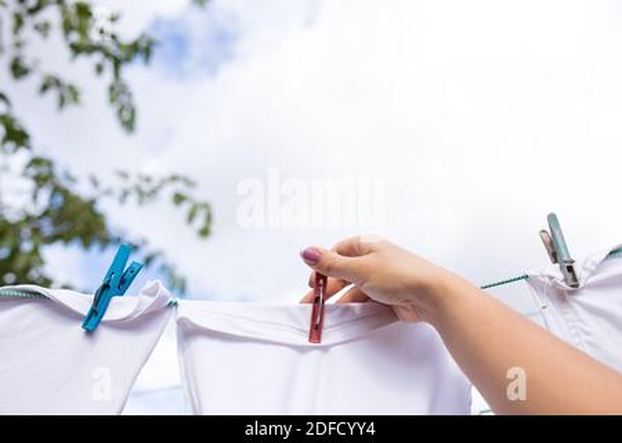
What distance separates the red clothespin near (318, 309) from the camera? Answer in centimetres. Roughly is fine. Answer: 89 centimetres.
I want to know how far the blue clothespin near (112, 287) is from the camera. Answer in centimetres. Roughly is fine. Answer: 88 centimetres.
